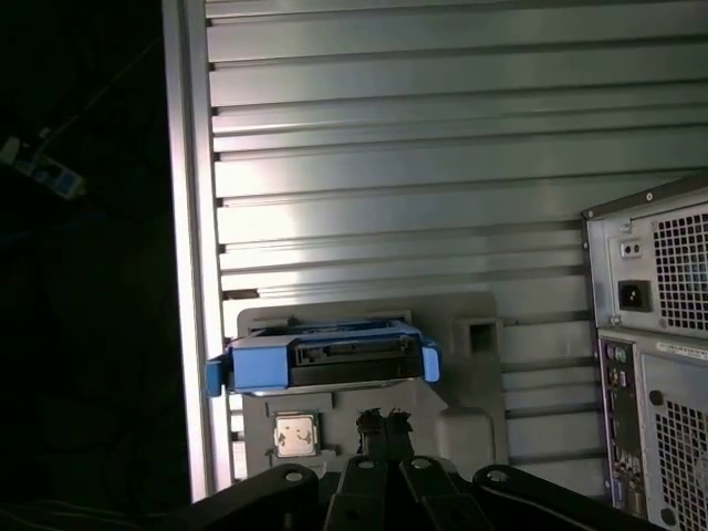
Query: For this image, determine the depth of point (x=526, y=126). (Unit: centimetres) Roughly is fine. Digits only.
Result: 38
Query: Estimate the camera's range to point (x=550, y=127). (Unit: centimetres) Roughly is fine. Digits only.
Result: 38
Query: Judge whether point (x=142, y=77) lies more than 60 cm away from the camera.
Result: Yes.
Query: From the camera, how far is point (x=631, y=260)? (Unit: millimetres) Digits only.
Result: 340
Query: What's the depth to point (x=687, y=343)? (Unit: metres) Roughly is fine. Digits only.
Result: 0.27
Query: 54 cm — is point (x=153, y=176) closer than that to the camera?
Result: No.
